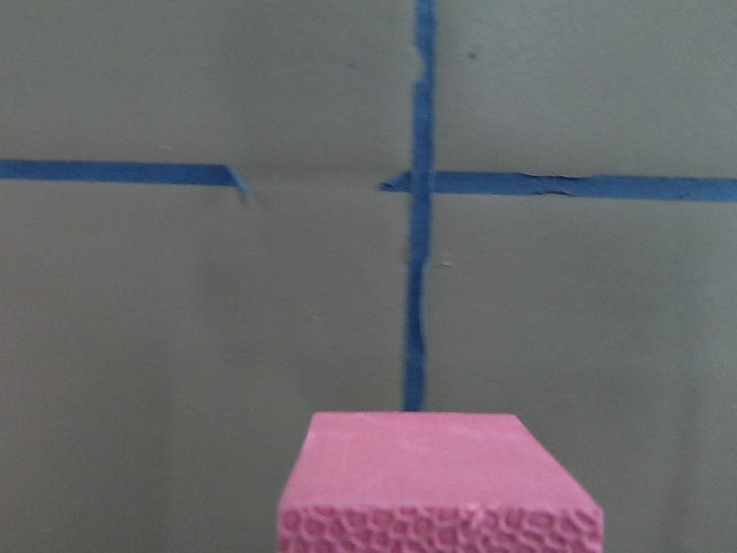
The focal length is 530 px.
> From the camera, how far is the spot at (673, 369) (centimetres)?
Roughly 22.9 cm
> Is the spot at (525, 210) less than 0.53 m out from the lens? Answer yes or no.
Yes
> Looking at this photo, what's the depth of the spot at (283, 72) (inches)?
Roughly 9.9 in
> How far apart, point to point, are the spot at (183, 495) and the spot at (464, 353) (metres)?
Roughly 0.147 m
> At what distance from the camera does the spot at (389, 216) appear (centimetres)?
Roughly 24.4 cm
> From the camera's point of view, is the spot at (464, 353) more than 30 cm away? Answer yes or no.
No
